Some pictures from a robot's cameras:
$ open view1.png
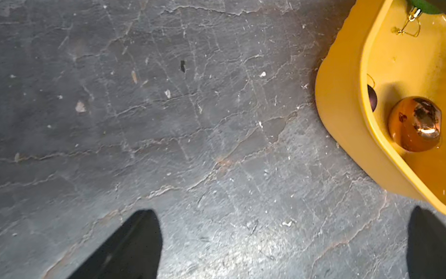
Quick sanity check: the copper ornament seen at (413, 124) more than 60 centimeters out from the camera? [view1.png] no
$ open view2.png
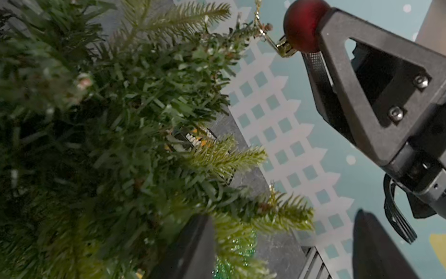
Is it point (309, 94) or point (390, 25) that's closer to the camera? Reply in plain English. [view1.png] Point (309, 94) is closer to the camera.
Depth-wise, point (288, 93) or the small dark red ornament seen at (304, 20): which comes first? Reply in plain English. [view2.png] The nearer one is the small dark red ornament seen at (304, 20).
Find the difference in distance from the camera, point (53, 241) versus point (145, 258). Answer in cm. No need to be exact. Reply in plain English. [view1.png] by 9 centimeters
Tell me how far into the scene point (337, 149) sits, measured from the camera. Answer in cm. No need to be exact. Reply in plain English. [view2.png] That's 71 centimeters.
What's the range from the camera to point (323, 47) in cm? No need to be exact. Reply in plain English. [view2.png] 15 centimeters from the camera.
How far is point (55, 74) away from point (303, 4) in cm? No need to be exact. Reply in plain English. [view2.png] About 12 centimeters.
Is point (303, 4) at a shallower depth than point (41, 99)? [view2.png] no
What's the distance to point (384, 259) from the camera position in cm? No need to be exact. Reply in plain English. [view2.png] I'd say 7 centimeters.
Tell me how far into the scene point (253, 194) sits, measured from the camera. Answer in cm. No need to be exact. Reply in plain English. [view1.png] Approximately 23 centimeters.
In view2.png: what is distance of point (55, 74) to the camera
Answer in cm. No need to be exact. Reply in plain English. It's roughly 9 centimeters from the lens.
